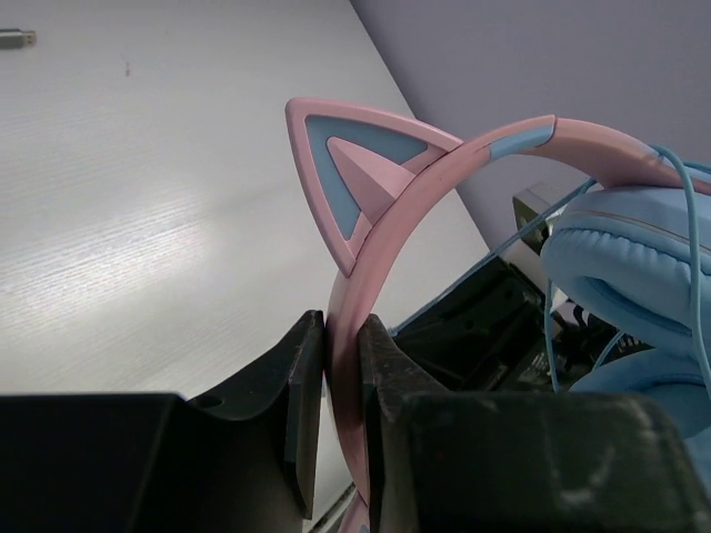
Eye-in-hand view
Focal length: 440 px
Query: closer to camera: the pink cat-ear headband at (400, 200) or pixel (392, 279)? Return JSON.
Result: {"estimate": "pink cat-ear headband at (400, 200)"}
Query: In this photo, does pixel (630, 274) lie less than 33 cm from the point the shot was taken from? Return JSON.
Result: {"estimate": true}
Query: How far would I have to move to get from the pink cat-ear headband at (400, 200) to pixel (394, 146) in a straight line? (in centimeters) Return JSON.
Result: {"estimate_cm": 1.6}
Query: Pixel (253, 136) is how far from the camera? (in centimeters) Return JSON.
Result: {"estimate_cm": 54.4}
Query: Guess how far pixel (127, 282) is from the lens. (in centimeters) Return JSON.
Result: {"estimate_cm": 40.1}
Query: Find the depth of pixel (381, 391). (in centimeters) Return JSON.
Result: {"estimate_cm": 8.1}
